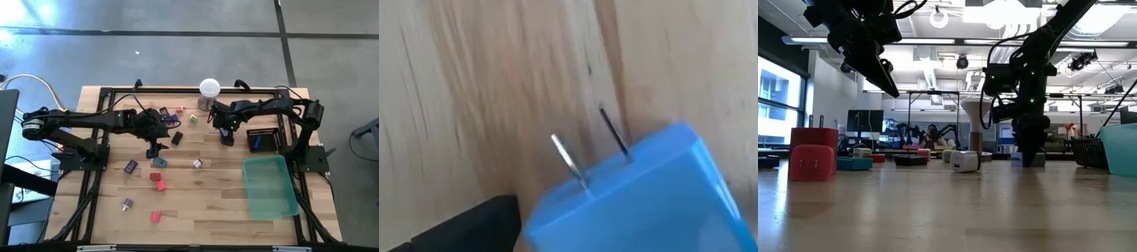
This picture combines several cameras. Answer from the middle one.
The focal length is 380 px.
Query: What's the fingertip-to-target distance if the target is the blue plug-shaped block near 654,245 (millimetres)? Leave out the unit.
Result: 35
